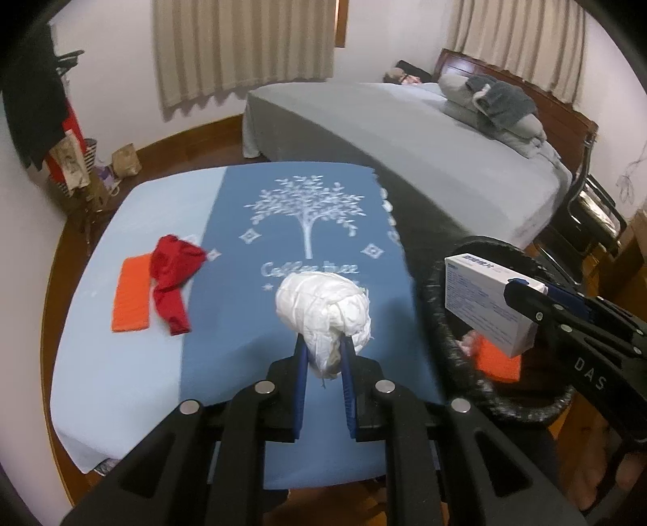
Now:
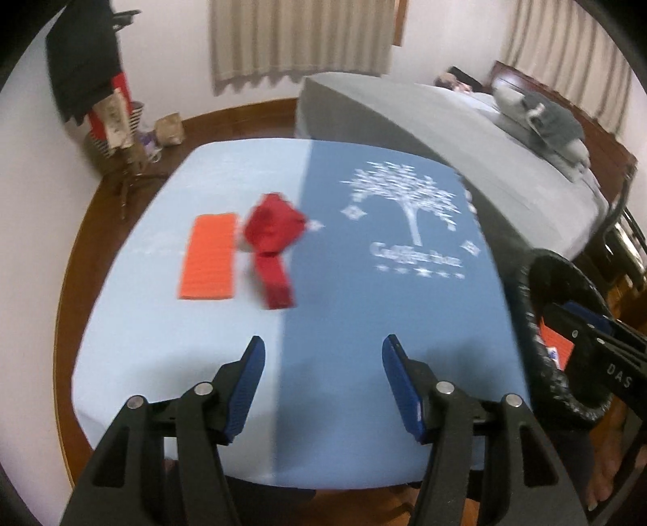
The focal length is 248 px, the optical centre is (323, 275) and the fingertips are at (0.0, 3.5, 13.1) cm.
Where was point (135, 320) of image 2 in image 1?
[86, 352]
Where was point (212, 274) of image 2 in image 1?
[134, 308]
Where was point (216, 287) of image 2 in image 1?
[137, 319]
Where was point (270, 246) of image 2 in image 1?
[165, 283]
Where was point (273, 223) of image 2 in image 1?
[167, 263]
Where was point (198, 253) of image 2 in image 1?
[124, 292]
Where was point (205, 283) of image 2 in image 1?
[129, 317]
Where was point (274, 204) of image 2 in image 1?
[166, 246]
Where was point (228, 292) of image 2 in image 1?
[145, 323]
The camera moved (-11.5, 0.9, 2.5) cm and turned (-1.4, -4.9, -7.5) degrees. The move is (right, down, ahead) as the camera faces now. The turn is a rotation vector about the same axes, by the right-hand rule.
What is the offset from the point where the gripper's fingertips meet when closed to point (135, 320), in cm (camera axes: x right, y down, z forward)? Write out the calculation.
Same point in image 1: (86, 352)
Lens distortion: too large to triangulate
Estimated depth ≈ 23.1 cm
Right of the camera ≈ -22.5 cm
Down from the camera ≈ 5.4 cm
Offset = (right, down, depth) − fingertips = (-22.5, 5.4, 23.1) − (0.0, 3.5, 13.1) = (-22.5, 1.9, 10.0) cm
Would closing now pinch that exact spot? no
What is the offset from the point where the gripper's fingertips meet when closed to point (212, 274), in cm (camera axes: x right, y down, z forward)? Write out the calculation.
Same point in image 1: (134, 308)
Lens distortion: too large to triangulate
Estimated depth ≈ 26.5 cm
Right of the camera ≈ -12.7 cm
Down from the camera ≈ -0.2 cm
Offset = (right, down, depth) − fingertips = (-12.7, -0.2, 26.5) − (0.0, 3.5, 13.1) = (-12.7, -3.7, 13.4) cm
Would closing now pinch that exact spot? no
